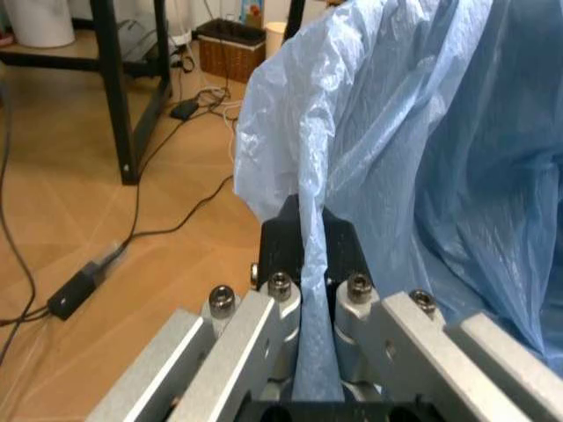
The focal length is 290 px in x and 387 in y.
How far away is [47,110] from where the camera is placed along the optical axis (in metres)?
1.369

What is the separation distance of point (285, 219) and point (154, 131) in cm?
139.6

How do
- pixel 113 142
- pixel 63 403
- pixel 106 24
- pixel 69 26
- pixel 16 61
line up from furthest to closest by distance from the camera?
1. pixel 69 26
2. pixel 16 61
3. pixel 113 142
4. pixel 106 24
5. pixel 63 403

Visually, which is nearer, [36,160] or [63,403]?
[63,403]

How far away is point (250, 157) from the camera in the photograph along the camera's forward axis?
14.1 centimetres

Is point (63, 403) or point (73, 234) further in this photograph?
point (73, 234)

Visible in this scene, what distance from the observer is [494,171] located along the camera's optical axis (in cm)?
16.8

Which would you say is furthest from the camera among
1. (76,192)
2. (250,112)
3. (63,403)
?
(76,192)

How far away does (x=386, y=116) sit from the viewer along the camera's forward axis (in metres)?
0.122

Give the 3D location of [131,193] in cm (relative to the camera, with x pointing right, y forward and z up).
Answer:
(-54.3, 103.0, 4.9)

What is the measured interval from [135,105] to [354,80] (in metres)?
1.653

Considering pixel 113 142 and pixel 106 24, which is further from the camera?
pixel 113 142

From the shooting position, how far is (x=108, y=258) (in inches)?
31.64

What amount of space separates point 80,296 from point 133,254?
0.163 metres

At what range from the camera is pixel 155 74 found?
155.0cm

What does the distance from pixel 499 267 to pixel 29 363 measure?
33.44 inches

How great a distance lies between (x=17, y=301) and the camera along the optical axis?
708 millimetres

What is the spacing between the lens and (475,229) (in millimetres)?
171

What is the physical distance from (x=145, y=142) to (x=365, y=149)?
122.9 cm

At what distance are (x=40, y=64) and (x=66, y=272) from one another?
1.125 meters

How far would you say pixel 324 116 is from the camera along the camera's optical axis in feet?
0.327

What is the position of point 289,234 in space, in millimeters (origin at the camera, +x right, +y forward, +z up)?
(3, 104, -6)

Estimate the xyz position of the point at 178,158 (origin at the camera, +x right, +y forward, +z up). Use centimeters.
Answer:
(-43.7, 121.2, 17.0)
